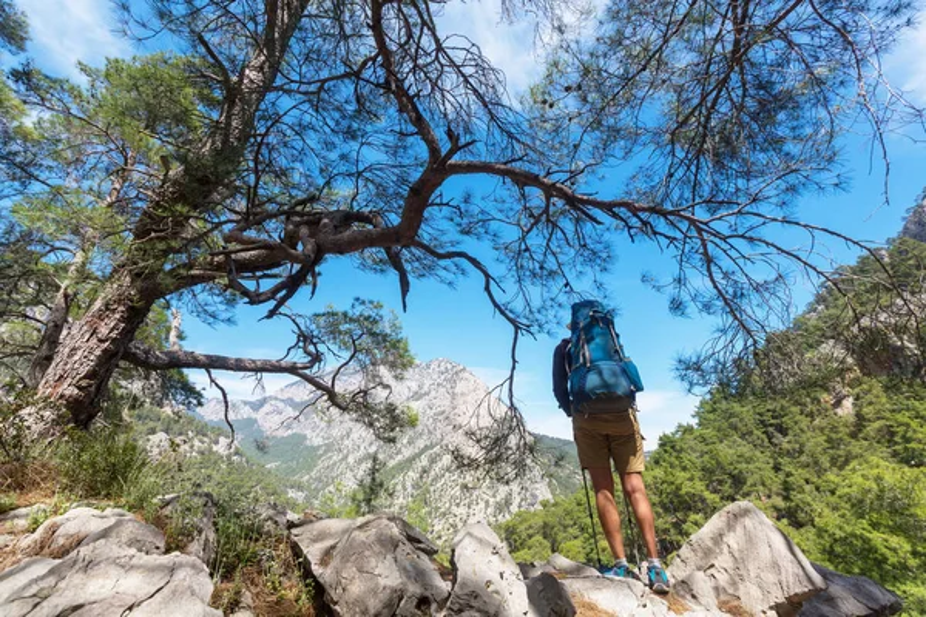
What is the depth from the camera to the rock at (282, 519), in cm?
255.9
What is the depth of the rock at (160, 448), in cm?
315.0
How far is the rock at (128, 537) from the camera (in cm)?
172.6
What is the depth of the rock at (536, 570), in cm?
282.2
